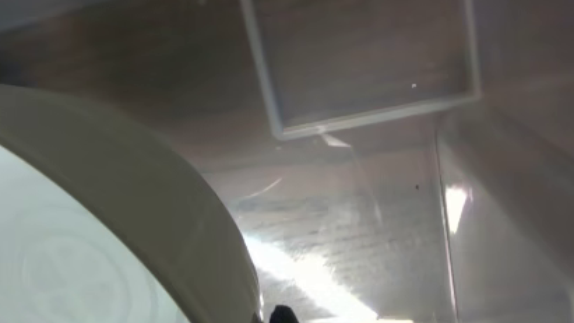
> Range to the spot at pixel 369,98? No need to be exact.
approx. 175 mm
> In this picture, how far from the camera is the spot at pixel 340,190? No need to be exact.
approx. 188 mm
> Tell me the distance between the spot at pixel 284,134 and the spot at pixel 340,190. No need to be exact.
approx. 33 mm
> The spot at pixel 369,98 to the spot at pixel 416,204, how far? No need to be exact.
approx. 49 mm
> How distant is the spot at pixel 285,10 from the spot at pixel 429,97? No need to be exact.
approx. 62 mm
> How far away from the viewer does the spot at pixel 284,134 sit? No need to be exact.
approx. 183 mm
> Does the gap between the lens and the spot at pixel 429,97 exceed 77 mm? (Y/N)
Y
